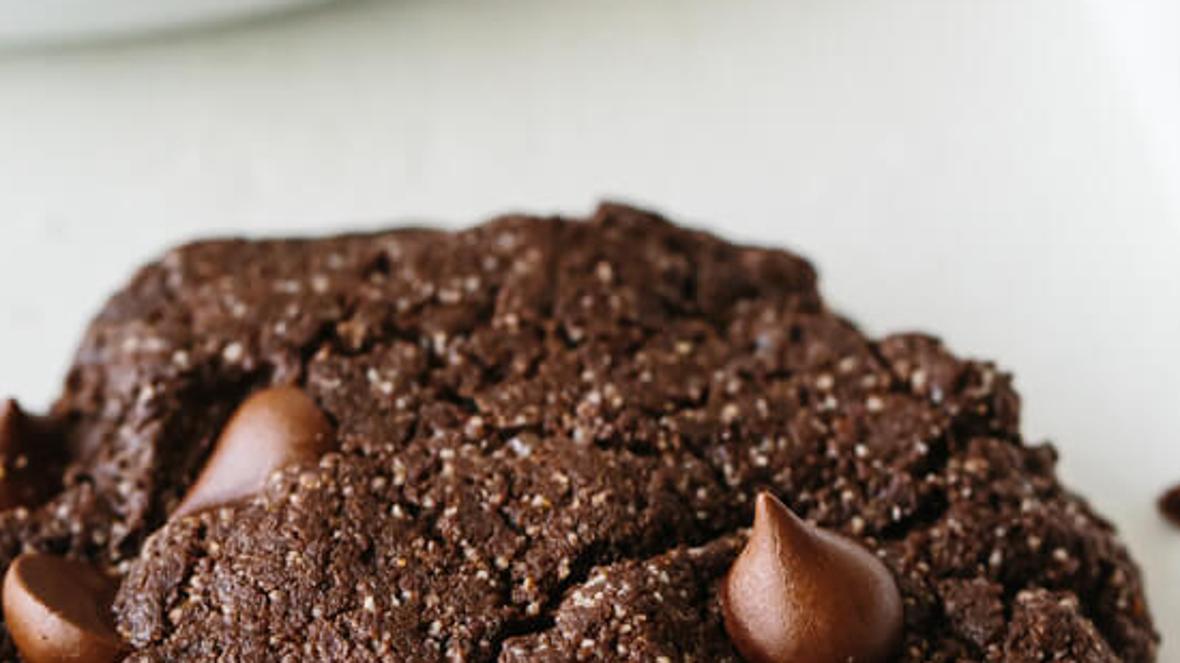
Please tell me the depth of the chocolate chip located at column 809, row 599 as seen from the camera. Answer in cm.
28.1
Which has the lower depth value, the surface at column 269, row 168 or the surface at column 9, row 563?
surface at column 9, row 563
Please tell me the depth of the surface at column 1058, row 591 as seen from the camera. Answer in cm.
29.4
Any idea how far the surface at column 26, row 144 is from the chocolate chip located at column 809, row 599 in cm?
8.0
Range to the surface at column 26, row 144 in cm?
33.7
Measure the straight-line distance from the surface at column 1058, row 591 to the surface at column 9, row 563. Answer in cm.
6.3
